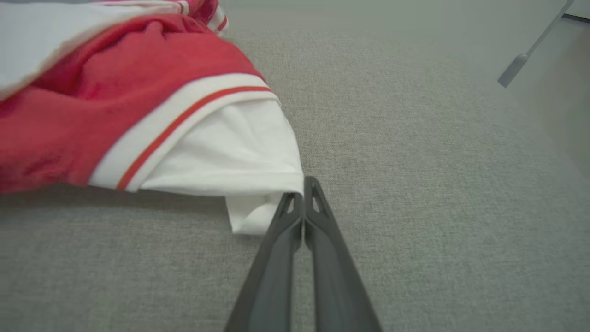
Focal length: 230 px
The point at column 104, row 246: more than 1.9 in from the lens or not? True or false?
True
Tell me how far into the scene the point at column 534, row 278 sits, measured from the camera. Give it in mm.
128 mm
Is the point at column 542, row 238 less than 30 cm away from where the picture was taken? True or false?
True
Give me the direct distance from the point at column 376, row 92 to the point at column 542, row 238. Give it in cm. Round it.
16 cm
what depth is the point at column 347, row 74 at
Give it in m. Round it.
0.22 m
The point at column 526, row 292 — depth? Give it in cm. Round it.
12 cm
